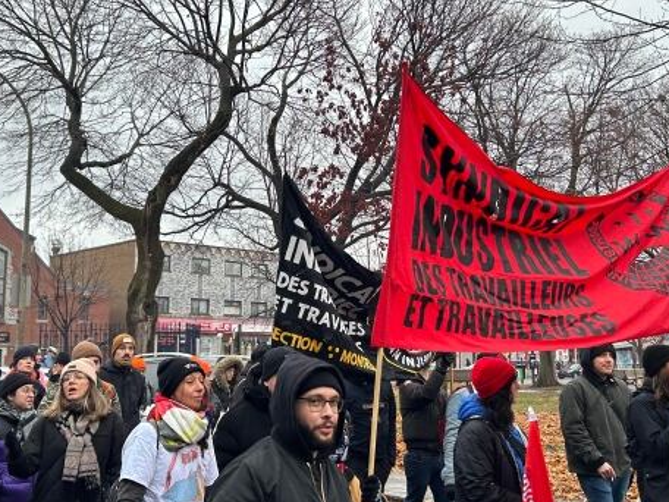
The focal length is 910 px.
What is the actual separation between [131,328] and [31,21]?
7813 millimetres

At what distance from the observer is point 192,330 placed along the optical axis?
46.7 metres

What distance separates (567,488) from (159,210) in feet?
40.8

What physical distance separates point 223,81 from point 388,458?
15406 millimetres

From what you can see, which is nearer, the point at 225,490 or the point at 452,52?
the point at 225,490

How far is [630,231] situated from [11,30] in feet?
63.0

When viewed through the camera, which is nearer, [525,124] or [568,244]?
[568,244]

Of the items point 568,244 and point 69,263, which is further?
point 69,263

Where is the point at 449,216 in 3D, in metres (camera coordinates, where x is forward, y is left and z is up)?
(5.27, -0.66, 0.20)

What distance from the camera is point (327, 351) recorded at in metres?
6.15

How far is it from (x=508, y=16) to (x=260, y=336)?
46811mm

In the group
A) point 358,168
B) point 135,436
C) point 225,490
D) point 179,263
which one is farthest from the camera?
point 179,263

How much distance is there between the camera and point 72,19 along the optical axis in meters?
21.6

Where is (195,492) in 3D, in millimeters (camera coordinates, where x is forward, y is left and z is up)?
(4785, 731, -1270)

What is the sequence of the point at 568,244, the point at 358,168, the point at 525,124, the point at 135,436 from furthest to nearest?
the point at 525,124, the point at 358,168, the point at 568,244, the point at 135,436

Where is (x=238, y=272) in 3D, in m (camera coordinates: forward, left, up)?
(70.14, 7.43, -1.63)

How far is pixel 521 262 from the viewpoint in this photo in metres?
5.51

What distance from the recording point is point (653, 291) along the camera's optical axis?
5807 mm

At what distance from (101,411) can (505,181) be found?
2.94 meters

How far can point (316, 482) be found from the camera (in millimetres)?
3333

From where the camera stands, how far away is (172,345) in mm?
60839

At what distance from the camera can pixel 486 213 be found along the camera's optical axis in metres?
5.39

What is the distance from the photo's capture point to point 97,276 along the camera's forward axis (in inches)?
2324
